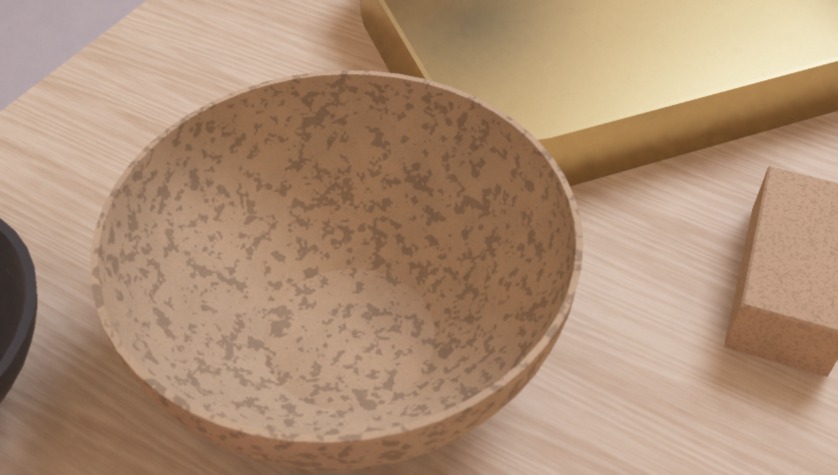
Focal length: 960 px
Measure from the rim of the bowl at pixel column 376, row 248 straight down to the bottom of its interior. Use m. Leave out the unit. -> 0.052
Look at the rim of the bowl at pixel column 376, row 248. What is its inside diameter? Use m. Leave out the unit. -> 0.131
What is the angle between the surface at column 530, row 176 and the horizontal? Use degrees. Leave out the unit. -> 80
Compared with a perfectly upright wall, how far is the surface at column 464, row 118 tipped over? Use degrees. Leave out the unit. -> 8
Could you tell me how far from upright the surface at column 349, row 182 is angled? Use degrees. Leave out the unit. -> 43
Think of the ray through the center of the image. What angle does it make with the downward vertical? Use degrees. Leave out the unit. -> 41
